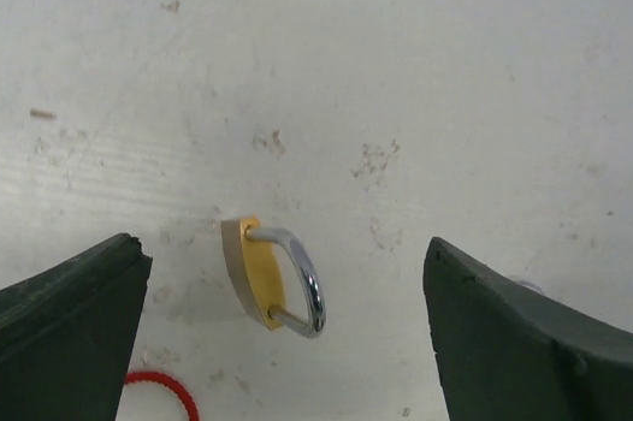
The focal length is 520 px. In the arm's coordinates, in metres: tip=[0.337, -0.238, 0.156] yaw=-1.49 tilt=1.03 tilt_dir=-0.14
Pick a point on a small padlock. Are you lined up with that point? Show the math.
Small padlock: pixel (253, 267)
Going straight down, the gripper lands at: (195, 243)
Gap right in the picture ≈ 0.023 m
Gap up in the picture ≈ -0.012 m
Picture right, in the arm's axes = (cos(yaw), sin(yaw)) = (cos(-1.49), sin(-1.49)) = (0.081, -0.997)
Picture up, in the arm's axes = (-sin(yaw), cos(yaw)) = (0.997, 0.081)
Move = gap right × picture right + gap up × picture up = 0.023 × (0.081, -0.997) + (-0.012) × (0.997, 0.081) = (-0.010, -0.024) m
Goal = tip + move = (0.337, -0.238) + (-0.010, -0.024) = (0.327, -0.262) m
Distance to move = √((-0.010)² + (-0.024)²) = 0.026 m
Lined up (within 0.02 m)? 0.026 ≥ 0.02, so no
